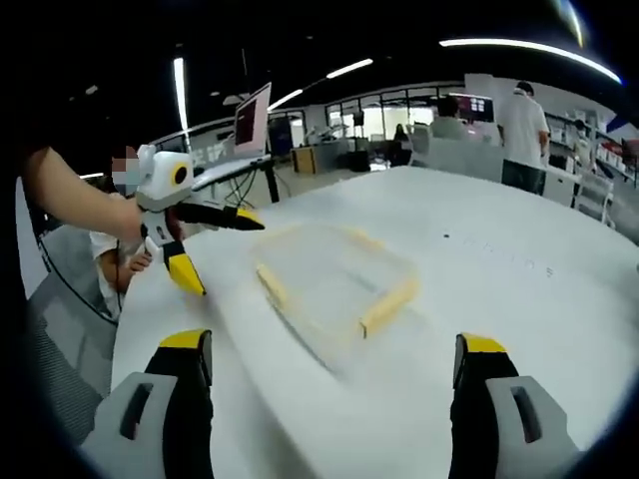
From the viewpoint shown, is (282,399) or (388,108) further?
(388,108)

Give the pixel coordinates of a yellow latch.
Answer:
[389, 304]

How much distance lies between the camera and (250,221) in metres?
0.286

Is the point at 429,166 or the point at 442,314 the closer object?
the point at 442,314

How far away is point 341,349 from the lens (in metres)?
0.188

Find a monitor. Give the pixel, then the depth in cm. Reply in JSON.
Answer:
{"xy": [252, 120], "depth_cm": 60.9}

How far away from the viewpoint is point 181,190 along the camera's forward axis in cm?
22.1

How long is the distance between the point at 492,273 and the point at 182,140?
607.1 cm

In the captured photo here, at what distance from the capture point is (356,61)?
328.6 centimetres

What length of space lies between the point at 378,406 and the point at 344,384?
0.121 feet

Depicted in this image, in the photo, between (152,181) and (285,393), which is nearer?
(285,393)

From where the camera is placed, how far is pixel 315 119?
5.093 m

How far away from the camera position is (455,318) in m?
0.191

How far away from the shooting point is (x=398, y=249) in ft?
1.087

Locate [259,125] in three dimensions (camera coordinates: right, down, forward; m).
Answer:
(-0.216, -0.374, 0.577)

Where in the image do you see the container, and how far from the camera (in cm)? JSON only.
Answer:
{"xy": [334, 279], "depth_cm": 28.6}

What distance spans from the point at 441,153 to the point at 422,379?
1240 mm

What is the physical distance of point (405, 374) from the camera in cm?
15.1

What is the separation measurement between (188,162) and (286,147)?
5.696 metres

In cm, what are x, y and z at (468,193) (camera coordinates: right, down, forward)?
(44.9, -15.6, 55.0)
